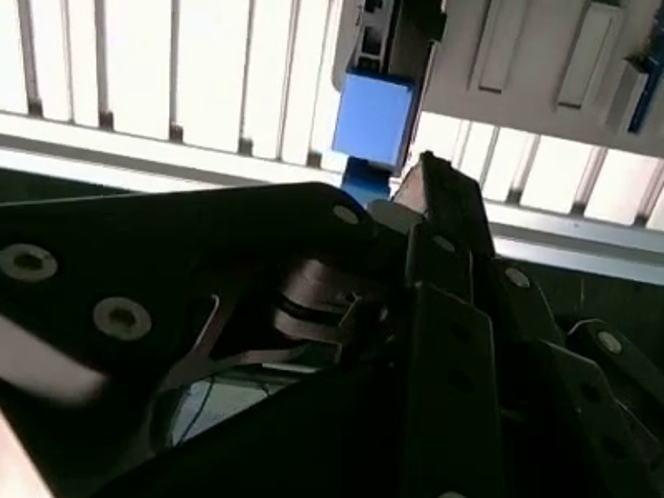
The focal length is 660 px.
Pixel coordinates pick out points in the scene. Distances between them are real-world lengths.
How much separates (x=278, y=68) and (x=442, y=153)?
10.2 centimetres

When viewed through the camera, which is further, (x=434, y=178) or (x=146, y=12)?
(x=146, y=12)

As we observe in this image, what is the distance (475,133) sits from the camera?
0.361 m

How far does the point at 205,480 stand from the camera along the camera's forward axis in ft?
0.212

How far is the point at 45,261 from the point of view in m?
0.079

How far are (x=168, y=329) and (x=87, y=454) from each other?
1.6 cm

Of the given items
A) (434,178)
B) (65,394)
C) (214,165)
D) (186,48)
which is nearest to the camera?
(65,394)

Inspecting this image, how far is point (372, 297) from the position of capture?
114mm

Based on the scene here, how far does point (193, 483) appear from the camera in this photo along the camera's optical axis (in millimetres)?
64

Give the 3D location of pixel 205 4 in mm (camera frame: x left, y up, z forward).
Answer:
(65, 126, 342)

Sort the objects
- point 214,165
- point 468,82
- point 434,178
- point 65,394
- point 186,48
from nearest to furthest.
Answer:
point 65,394, point 434,178, point 468,82, point 186,48, point 214,165

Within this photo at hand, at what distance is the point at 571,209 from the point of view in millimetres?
379

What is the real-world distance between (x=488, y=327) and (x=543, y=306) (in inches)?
1.15

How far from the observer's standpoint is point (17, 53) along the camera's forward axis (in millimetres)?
368

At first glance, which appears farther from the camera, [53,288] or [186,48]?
[186,48]

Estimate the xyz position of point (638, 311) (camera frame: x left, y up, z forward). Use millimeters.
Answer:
(-658, -134, 1356)

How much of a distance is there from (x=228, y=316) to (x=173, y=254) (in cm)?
2.0

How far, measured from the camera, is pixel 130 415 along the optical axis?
2.96 inches

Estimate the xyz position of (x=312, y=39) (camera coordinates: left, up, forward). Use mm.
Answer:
(10, 110, 345)

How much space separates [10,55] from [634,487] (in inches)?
15.11

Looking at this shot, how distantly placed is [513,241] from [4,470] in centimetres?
35.1

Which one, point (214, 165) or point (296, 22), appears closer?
point (296, 22)

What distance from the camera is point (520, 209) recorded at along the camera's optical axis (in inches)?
15.06
